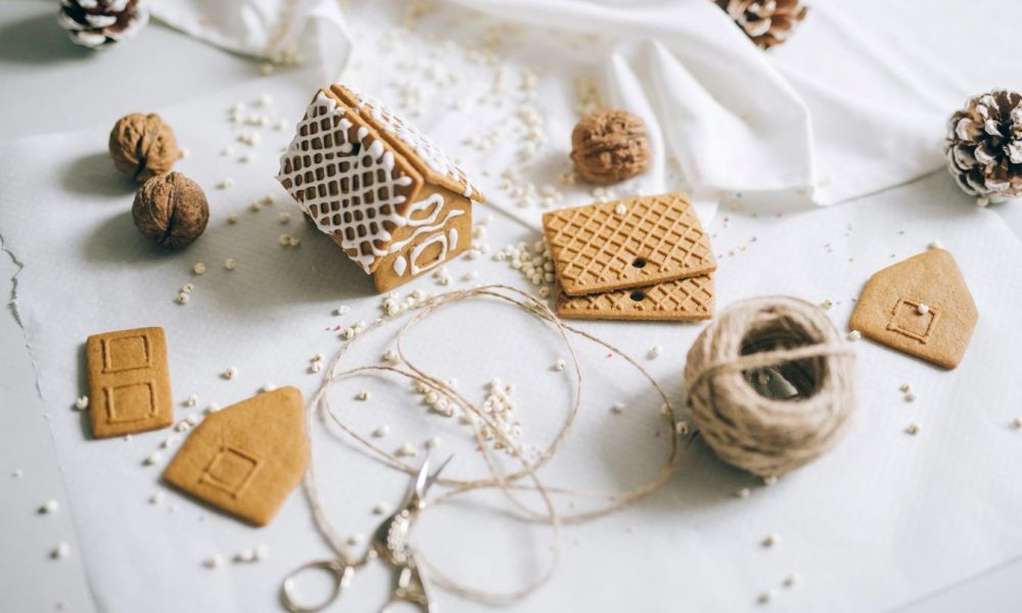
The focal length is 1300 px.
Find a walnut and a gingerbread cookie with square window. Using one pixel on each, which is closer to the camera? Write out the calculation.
Walnut: pixel (609, 146), depth ~ 68.3 cm
Gingerbread cookie with square window: pixel (246, 456), depth ~ 58.9 cm
Depths: 58.9 < 68.3
Closer to the camera: gingerbread cookie with square window
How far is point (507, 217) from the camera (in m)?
0.691
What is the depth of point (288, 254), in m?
0.667
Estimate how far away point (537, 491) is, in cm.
59.0
